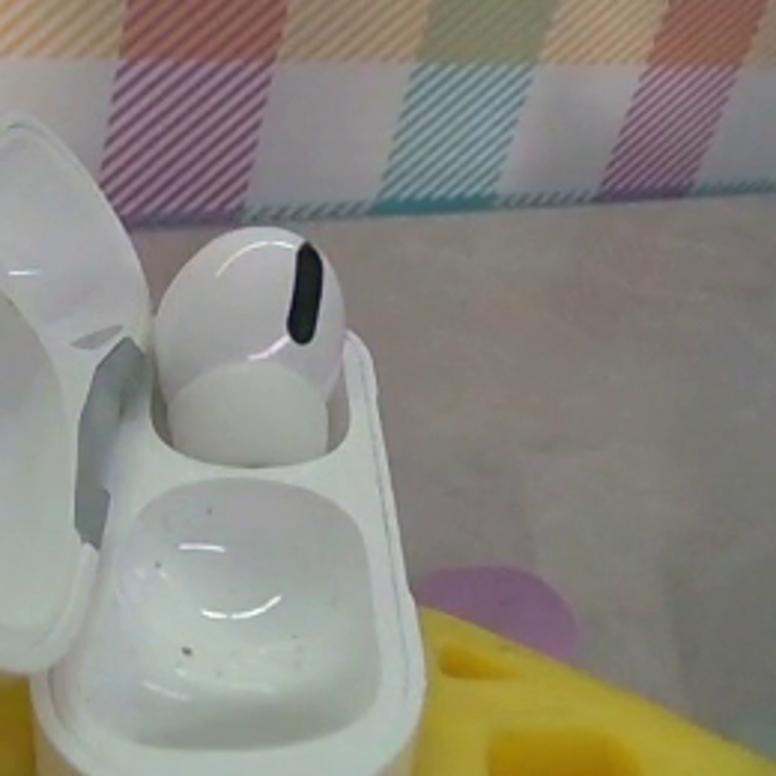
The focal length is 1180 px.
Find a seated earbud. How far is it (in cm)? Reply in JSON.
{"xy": [246, 344], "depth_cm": 8.7}
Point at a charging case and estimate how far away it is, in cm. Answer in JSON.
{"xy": [204, 717], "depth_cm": 6.0}
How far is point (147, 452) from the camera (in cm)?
8.0
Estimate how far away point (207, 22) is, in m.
0.583
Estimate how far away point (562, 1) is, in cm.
67.3
